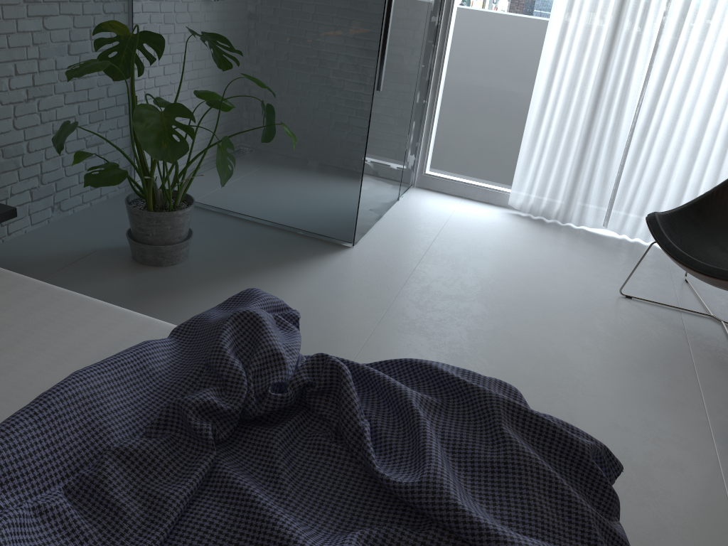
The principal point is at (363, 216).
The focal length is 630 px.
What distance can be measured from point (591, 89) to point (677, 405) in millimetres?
2050

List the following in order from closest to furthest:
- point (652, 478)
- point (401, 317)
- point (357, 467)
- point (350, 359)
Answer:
point (357, 467)
point (652, 478)
point (350, 359)
point (401, 317)

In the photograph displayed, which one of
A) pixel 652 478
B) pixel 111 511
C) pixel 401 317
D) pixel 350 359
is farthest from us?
pixel 401 317

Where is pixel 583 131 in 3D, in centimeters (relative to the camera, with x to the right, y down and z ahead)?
(135, -53, 385)

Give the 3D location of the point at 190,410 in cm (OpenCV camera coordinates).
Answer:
(-32, 35, 115)

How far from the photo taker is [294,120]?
3211 mm

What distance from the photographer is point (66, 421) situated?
1.11 m

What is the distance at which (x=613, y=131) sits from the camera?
3.75m

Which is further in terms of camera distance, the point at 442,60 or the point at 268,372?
the point at 442,60

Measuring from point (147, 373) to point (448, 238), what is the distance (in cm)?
249

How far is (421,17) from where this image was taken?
3549 millimetres

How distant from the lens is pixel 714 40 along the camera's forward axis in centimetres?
345

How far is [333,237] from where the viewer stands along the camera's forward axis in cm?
335

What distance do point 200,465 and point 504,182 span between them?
3.43 metres

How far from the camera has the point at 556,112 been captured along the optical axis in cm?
388

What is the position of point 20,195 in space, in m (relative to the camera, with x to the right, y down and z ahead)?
(-1.60, -0.10, 2.94)

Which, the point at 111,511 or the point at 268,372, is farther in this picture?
the point at 268,372

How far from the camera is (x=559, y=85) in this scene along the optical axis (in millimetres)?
3786

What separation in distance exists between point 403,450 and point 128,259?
2121mm

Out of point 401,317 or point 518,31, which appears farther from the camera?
point 518,31

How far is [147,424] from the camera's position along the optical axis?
119cm

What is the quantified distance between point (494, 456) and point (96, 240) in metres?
2.47

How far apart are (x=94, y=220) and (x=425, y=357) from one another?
74.1 inches
